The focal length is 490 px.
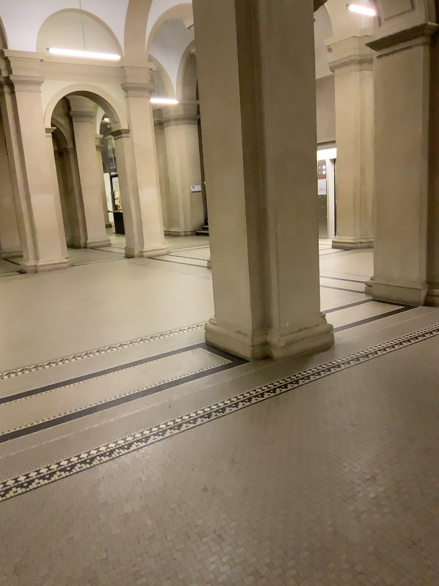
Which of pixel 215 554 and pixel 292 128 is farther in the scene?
pixel 292 128

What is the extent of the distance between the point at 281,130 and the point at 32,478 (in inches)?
131

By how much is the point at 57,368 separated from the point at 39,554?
2573mm

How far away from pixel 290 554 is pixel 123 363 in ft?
9.45

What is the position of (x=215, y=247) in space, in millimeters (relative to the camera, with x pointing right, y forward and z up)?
(-35, 4785, 386)

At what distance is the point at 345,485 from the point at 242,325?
2.20 metres

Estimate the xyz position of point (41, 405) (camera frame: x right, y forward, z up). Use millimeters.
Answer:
(-1391, 3814, -929)

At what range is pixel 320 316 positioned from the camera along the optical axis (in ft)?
15.9

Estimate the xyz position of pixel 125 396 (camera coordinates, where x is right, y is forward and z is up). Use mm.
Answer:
(-745, 3908, -878)

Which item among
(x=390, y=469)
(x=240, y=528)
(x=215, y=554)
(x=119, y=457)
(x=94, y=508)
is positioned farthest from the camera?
(x=119, y=457)

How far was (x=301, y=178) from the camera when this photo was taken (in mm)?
4414

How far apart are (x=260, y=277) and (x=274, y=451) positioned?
75.6 inches

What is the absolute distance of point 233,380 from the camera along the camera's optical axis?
4098 millimetres

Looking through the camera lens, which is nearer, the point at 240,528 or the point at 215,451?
the point at 240,528

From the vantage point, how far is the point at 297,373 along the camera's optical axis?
162 inches

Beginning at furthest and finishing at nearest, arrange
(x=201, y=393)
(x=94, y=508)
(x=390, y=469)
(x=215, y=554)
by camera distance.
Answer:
(x=201, y=393) > (x=390, y=469) > (x=94, y=508) > (x=215, y=554)

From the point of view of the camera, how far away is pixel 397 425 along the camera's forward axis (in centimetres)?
311

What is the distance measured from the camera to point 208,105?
439 centimetres

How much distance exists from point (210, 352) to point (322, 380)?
131 cm

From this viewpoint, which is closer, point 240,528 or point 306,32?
point 240,528

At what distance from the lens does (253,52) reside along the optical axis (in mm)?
4148

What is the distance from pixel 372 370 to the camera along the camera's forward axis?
158 inches

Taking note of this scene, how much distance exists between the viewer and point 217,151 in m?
4.46
